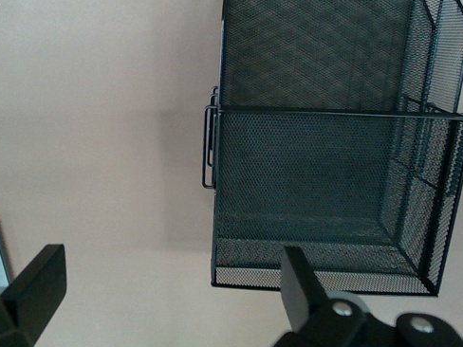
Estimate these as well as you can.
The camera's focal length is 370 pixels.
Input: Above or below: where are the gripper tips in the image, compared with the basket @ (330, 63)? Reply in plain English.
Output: The gripper tips appear below the basket @ (330, 63) in the image.
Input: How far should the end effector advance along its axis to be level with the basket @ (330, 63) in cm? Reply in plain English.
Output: Looks like 33.4 cm.
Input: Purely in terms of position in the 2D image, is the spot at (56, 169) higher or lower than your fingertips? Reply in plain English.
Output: In the 2D image, the spot at (56, 169) appears higher than the fingertips.
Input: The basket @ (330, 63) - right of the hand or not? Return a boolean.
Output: True
